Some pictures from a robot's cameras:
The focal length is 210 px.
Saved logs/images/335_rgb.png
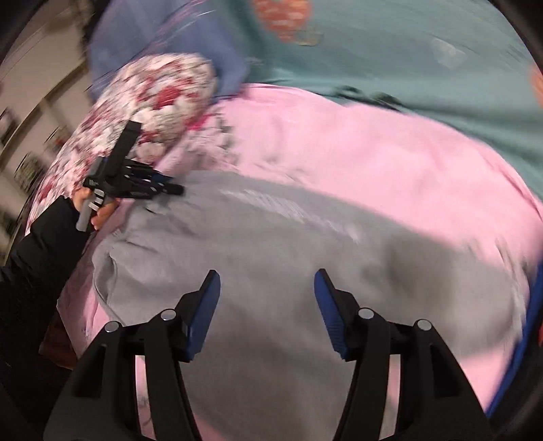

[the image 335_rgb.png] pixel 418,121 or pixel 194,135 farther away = pixel 194,135
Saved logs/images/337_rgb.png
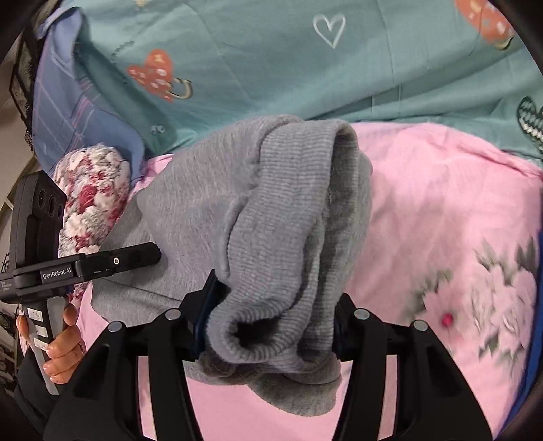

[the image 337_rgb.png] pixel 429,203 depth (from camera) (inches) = 7.5
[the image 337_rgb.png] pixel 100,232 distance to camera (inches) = 15.4
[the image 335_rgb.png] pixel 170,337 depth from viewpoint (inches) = 2.5
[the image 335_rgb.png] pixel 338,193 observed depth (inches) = 10.3
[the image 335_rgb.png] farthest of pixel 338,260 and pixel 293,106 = pixel 293,106
